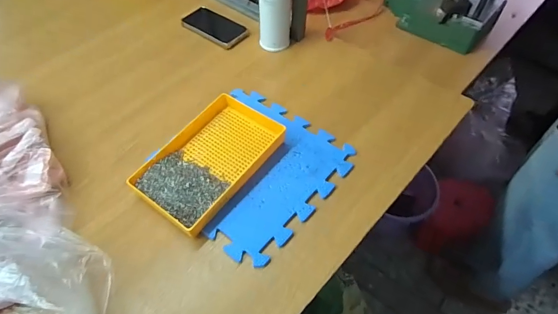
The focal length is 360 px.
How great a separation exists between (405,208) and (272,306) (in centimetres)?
95.4

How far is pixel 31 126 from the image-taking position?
2.002 feet

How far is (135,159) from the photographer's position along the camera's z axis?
2.157ft

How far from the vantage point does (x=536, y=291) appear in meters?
1.337

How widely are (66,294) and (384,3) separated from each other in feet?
3.189

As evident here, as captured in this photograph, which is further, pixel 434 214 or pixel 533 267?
pixel 434 214

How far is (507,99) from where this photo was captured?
1602 millimetres

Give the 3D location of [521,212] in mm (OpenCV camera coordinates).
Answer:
(627, 147, 997)

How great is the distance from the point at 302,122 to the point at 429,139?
230 millimetres

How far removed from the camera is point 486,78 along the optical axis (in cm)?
175.4

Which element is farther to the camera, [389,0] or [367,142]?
[389,0]

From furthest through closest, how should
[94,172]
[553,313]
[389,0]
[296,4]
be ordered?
[553,313] → [389,0] → [296,4] → [94,172]

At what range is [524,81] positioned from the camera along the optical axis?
7.083ft

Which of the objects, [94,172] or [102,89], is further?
[102,89]

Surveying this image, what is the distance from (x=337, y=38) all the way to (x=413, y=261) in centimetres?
88.9

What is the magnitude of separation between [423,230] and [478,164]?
375mm

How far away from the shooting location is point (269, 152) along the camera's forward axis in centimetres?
62.8

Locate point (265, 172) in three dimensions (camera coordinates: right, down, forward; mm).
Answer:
(-25, 28, 622)

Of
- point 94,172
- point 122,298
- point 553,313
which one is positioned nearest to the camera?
point 122,298

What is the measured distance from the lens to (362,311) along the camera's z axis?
1.144 meters

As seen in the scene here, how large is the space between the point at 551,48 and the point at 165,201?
7.374ft

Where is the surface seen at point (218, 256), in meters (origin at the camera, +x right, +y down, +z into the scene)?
(-0.093, 0.151, 0.536)

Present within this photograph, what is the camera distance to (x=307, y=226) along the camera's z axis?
0.570m
